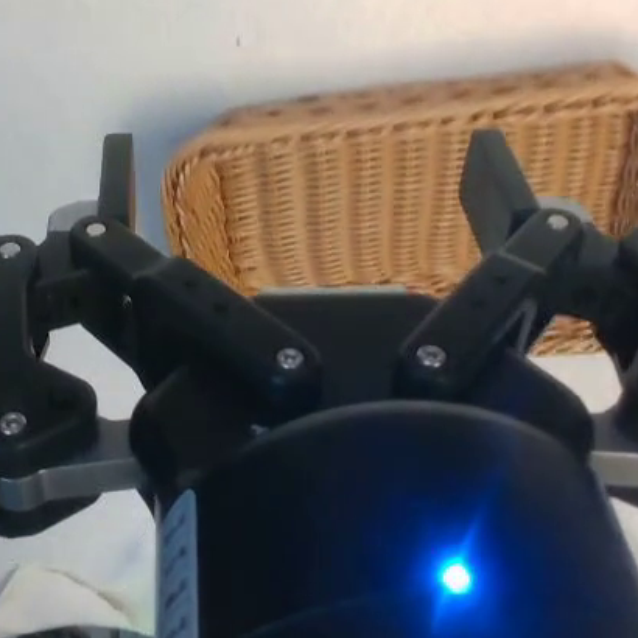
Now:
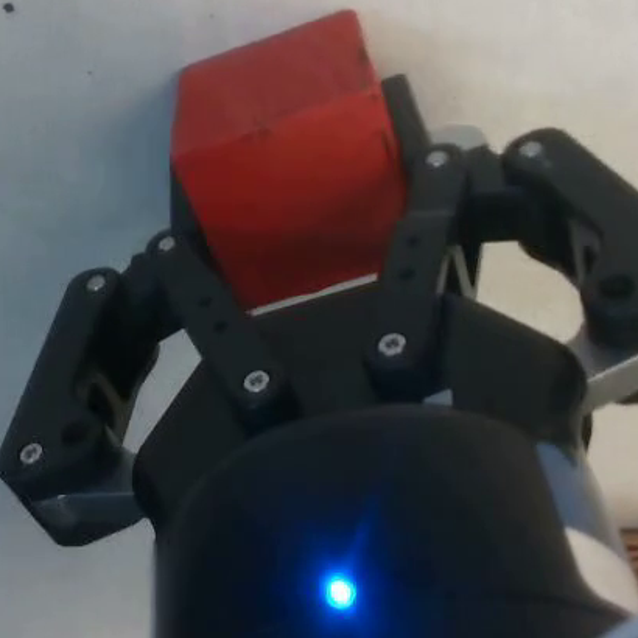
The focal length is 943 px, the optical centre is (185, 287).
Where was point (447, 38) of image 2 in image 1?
out of view
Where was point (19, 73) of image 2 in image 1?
out of view
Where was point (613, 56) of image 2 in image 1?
out of view
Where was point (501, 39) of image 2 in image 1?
out of view
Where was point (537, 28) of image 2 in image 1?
out of view
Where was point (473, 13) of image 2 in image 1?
out of view
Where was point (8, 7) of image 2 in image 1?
out of view
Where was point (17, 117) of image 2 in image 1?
out of view
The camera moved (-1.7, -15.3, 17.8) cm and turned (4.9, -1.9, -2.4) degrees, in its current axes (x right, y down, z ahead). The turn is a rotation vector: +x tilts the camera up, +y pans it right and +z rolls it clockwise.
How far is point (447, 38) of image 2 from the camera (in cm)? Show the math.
In image 1: out of view, so can't triangulate
Depth by eye ≈ 24.5 cm
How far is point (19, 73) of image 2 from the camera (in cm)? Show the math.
In image 1: out of view, so can't triangulate
Depth by eye ≈ 25.6 cm
